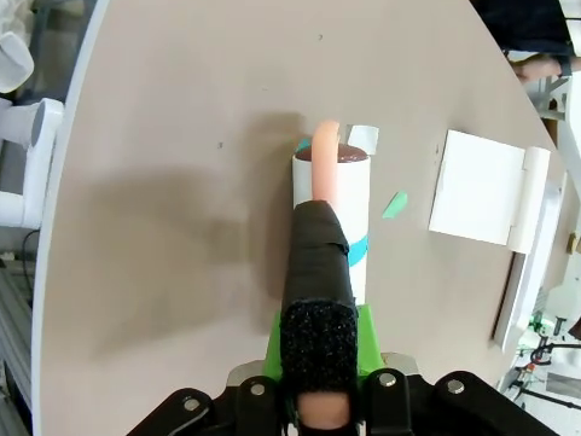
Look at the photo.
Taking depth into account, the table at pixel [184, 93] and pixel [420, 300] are 0.35 metres apart.
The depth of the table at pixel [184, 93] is 0.19 metres.
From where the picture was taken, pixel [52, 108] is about 0.28 metres away.
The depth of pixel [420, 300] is 0.44 metres.
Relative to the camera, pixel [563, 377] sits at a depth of 2.45 metres.
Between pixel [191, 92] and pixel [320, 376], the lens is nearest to pixel [320, 376].
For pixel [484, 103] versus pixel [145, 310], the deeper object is pixel [484, 103].
